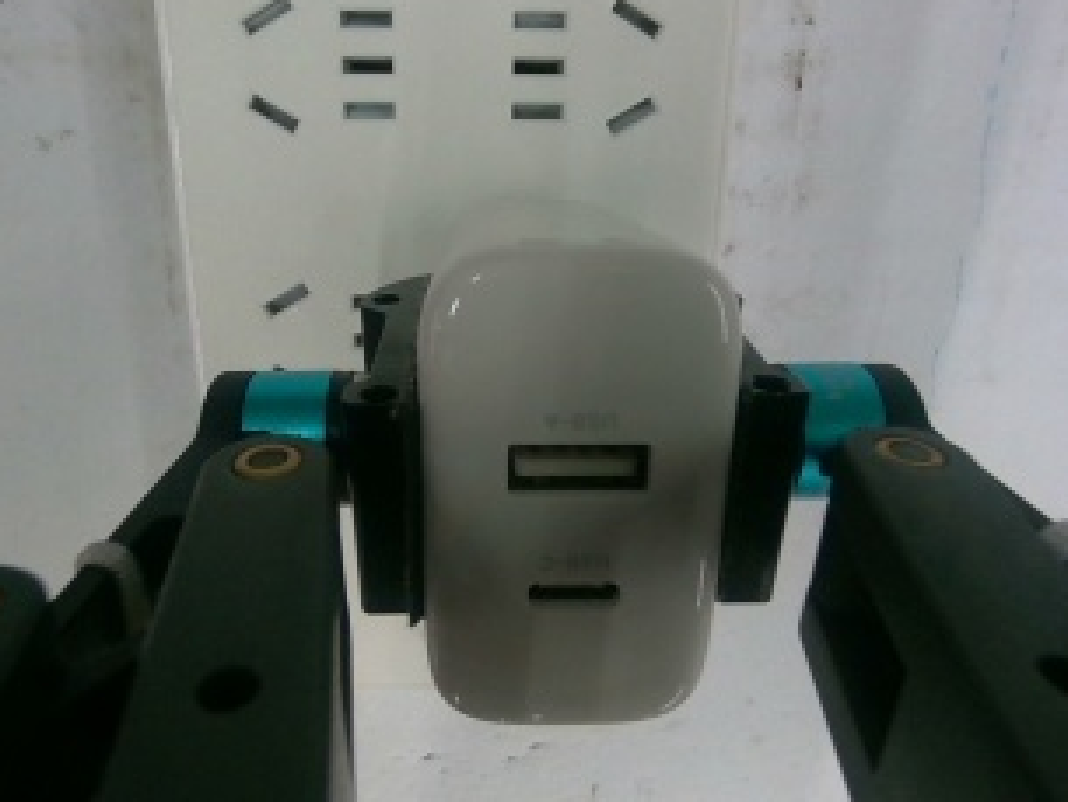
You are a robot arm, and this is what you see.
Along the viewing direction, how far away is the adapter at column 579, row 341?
Roughly 0.077 m from the viewpoint.
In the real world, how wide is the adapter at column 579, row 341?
Somewhere near 0.032 m.
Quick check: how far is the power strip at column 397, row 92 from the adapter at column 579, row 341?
That's roughly 0.058 m.
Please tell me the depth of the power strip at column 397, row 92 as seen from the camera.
About 0.113 m from the camera.
